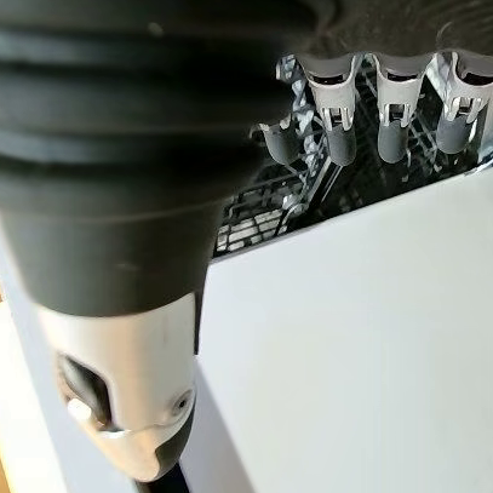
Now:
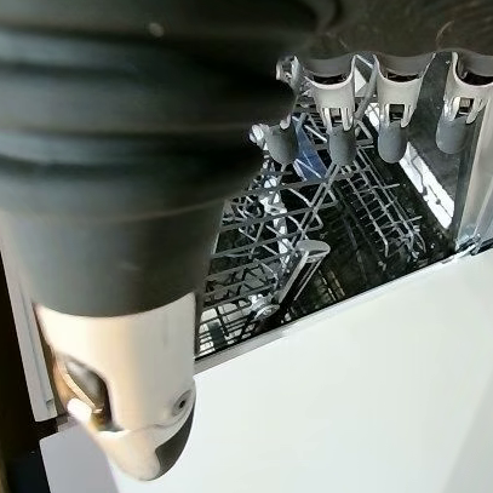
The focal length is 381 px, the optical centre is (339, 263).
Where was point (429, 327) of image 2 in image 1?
[449, 238]
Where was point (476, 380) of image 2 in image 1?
[491, 286]
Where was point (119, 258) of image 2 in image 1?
on the gripper
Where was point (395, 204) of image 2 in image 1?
[420, 117]
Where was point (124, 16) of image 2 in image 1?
on the gripper
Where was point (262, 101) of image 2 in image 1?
on the gripper
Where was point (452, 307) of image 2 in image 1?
[472, 219]
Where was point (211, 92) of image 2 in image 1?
on the gripper
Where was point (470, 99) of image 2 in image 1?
on the gripper
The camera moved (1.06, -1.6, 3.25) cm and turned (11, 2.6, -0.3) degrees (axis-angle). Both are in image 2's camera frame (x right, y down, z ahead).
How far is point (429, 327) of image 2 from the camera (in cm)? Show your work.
In image 1: (449, 238)
Lens distortion: small
With the camera's turn undone = (449, 238) rotated by (-11, -2.6, 0.3) degrees = (431, 312)
Parallax in y = 312 - 327 = -15 px
Pixels from centre = 312 - 263 = 49 px
Depth = (focal length × move down - pixels from centre × move ahead) / parallax = (381 × (-1.6) - 49 × 3.25) / (-15) = (-609.6 - 159.25) / (-15) = -768.85 / (-15) = 51.3 cm
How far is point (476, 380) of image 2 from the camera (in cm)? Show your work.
In image 1: (491, 286)
Lens distortion: small
With the camera's turn undone = (491, 286) rotated by (-11, -2.6, 0.3) degrees = (475, 361)
Parallax in y = 361 - 380 = -19 px
Pixels from centre = 361 - 263 = 98 px
Depth = (focal length × move down - pixels from centre × move ahead) / parallax = (381 × (-1.6) - 98 × 3.25) / (-19) = (-609.6 - 318.5) / (-19) = -928.1 / (-19) = 48.8 cm
